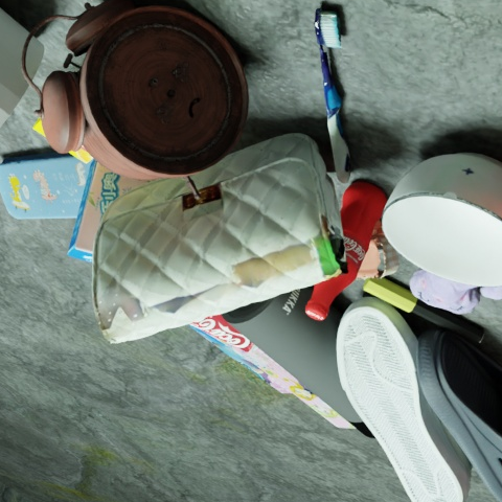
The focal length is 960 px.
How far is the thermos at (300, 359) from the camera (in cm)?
100.1
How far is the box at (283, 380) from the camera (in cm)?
118.3
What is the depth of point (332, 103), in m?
0.68
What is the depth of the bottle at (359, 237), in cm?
75.8
